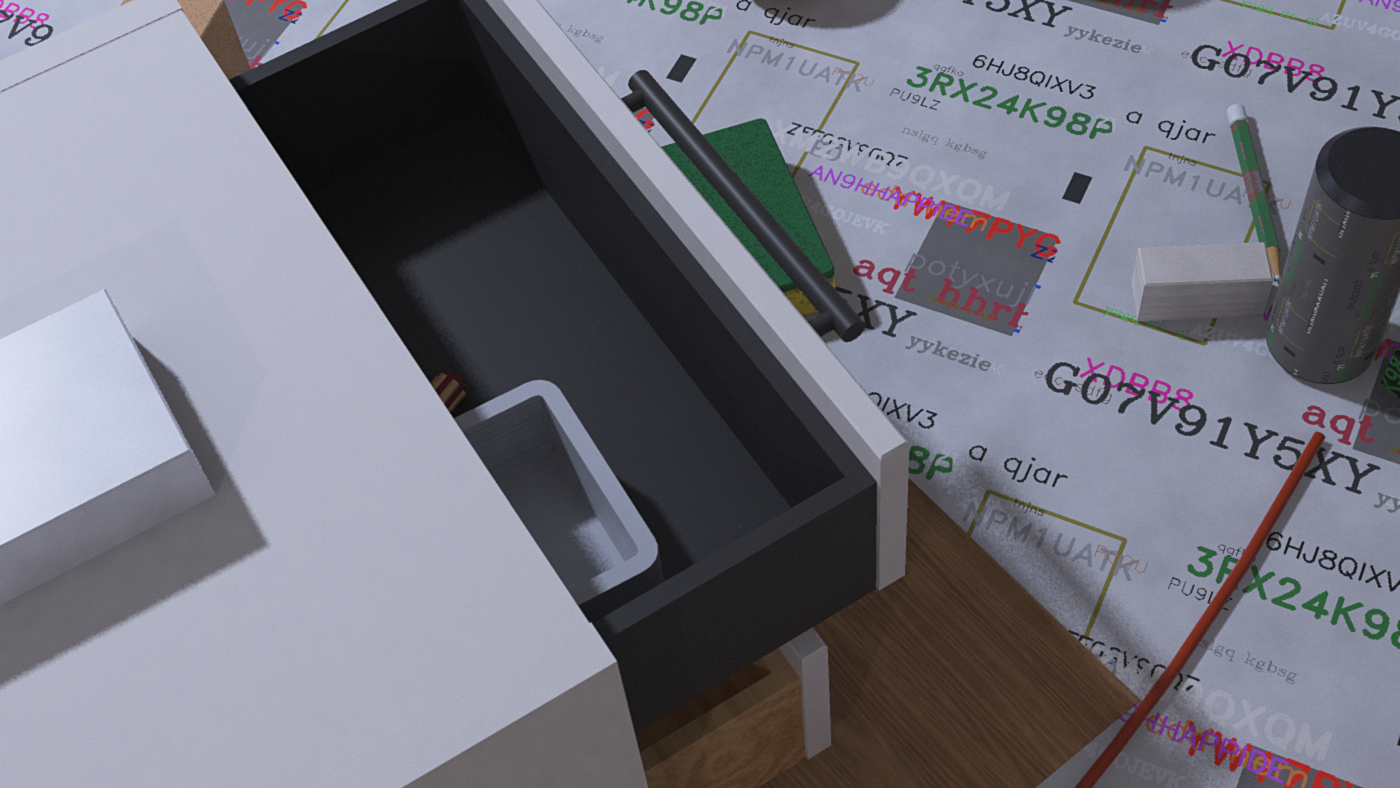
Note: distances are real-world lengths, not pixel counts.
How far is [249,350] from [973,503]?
37.5 centimetres

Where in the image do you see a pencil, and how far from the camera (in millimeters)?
(1254,185), 974 millimeters

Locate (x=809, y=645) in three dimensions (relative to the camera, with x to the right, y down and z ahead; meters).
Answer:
(0.043, 0.098, 0.728)

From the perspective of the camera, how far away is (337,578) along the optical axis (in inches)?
23.89

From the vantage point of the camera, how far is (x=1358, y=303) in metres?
0.854

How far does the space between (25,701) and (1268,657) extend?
0.527 m

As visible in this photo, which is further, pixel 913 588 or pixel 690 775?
pixel 913 588

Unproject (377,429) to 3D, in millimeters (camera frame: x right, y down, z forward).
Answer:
(-110, 12, 639)

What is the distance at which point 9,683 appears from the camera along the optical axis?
0.594m

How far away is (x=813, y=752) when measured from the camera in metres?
0.800

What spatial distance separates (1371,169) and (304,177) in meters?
0.471

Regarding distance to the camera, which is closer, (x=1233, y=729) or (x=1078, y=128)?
(x=1233, y=729)

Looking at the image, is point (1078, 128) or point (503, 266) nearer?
point (503, 266)

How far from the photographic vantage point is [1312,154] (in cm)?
99.5

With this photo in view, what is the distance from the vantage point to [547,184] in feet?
2.736

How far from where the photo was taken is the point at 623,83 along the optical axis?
1061 millimetres

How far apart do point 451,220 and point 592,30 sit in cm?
28.8

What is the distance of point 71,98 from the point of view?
0.739 metres
